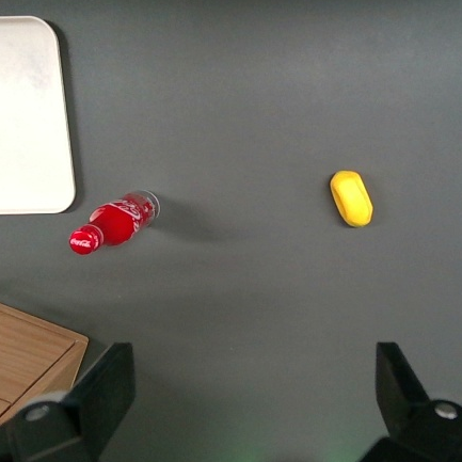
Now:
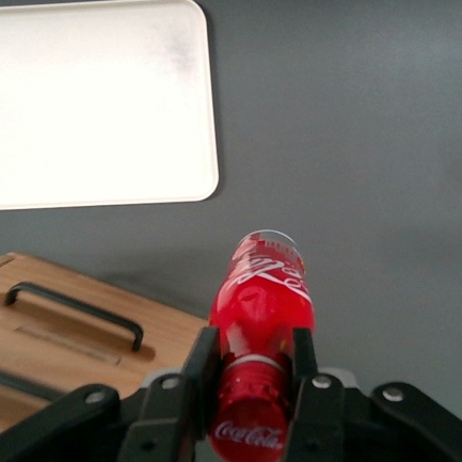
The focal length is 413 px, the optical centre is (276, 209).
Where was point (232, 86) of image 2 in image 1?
[87, 103]
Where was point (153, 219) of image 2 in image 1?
[14, 229]
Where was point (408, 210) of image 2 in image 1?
[262, 227]
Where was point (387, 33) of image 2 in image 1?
[235, 56]
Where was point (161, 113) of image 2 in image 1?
[19, 127]
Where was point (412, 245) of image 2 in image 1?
[268, 262]
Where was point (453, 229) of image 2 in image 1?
[309, 247]
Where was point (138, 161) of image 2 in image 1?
out of view
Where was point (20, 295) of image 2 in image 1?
out of view
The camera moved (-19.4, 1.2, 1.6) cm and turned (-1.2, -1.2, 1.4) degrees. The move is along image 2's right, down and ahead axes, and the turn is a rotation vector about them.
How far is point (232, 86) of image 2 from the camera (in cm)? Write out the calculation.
Same point in image 1: (87, 103)
Lens distortion: small
Without the rotation = (87, 103) rotated by (1.2, 1.2, -1.4) degrees = (94, 99)
Parallax in x = 94 − 232 = -138 px
Pixels from centre = 94 − 276 = -182 px
Depth = (focal length × move right − pixels from centre × move ahead) / parallax = (413 × (-19.4) − (-182) × 1.6) / (-138) = (-8012.2 − (-291.2)) / (-138) = -7721 / (-138) = 55.9 cm
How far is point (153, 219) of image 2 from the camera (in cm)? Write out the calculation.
Same point in image 1: (14, 229)
Lens distortion: small
Without the rotation = (14, 229) rotated by (1.2, 1.2, -1.4) degrees = (27, 226)
Parallax in x = 27 − 153 = -126 px
Pixels from centre = 27 − 276 = -249 px
Depth = (focal length × move right − pixels from centre × move ahead) / parallax = (413 × (-19.4) − (-249) × 1.6) / (-126) = (-8012.2 − (-398.4)) / (-126) = -7613.8 / (-126) = 60.4 cm
